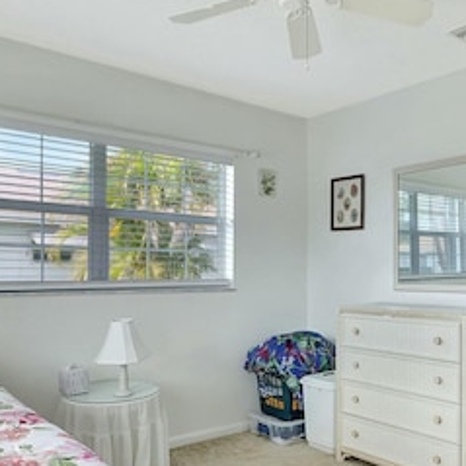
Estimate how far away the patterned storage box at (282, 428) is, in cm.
375.8
